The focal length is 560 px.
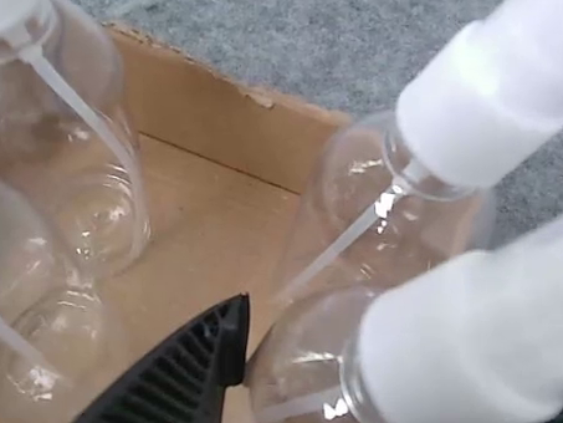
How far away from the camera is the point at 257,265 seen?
272mm

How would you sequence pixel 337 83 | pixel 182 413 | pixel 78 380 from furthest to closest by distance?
pixel 337 83
pixel 78 380
pixel 182 413

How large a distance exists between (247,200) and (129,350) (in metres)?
0.089

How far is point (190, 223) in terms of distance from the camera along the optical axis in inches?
10.94

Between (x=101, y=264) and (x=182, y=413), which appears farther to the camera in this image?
(x=101, y=264)

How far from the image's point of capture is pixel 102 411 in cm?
9.2

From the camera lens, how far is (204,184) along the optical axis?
0.286m

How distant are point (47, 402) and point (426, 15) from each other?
32.1 centimetres

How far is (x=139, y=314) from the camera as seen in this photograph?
0.843 ft

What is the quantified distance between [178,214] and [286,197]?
54 millimetres

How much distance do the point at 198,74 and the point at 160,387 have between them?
160mm

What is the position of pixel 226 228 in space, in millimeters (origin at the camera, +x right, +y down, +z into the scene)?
(-27, 8, 279)

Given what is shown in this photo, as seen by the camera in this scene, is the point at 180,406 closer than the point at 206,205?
Yes

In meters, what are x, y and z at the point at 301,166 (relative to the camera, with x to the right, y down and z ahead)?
(0.009, -0.021, 0.264)

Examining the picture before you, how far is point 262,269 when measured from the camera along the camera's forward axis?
271mm

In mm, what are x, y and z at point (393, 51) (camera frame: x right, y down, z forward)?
(73, -104, 363)

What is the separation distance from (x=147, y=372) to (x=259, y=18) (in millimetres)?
304

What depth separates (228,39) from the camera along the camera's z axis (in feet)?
1.163

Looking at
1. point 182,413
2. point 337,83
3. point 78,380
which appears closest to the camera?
point 182,413

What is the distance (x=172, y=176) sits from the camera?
0.286 metres

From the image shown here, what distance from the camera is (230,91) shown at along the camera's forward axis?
236 millimetres

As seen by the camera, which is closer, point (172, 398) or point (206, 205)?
point (172, 398)

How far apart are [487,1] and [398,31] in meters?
0.073
